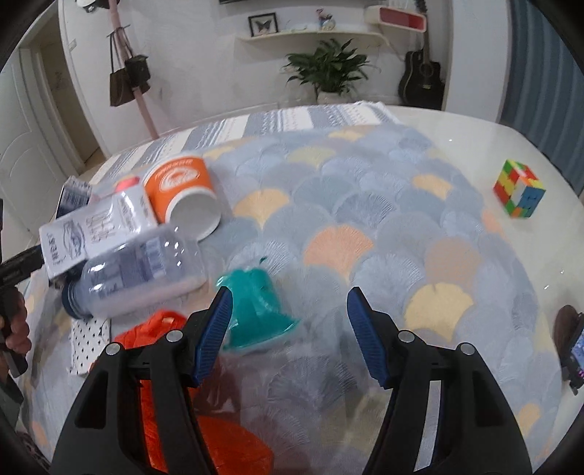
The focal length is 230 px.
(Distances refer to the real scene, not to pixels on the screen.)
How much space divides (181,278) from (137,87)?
1.51 metres

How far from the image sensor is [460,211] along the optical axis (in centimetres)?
18.7

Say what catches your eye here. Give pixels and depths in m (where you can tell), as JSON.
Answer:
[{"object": "teal wrapper", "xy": [256, 311], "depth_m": 0.133}, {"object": "clear plastic bottle", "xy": [139, 270]}, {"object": "polka-dot paper", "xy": [89, 340]}, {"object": "orange paper cup", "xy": [183, 190], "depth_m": 0.178}]

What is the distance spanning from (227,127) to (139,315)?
0.36 meters

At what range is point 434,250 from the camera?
16.4cm

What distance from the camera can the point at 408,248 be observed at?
6.67 inches

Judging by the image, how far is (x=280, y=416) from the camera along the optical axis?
0.11 meters

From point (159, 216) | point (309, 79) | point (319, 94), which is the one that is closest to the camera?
point (159, 216)

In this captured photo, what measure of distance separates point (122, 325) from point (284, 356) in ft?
0.50

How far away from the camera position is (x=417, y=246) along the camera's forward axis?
16.9cm

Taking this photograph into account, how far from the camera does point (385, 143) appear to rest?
281 millimetres

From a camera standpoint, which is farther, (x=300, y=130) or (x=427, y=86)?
(x=427, y=86)

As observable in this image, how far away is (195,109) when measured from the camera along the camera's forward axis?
1.33m

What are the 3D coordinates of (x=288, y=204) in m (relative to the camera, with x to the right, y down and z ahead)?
(-0.004, -0.033, 0.218)

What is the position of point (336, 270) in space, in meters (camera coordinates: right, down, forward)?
(0.034, 0.025, 0.168)

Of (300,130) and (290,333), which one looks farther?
(300,130)

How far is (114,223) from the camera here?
161mm

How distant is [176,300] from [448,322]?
0.21 m
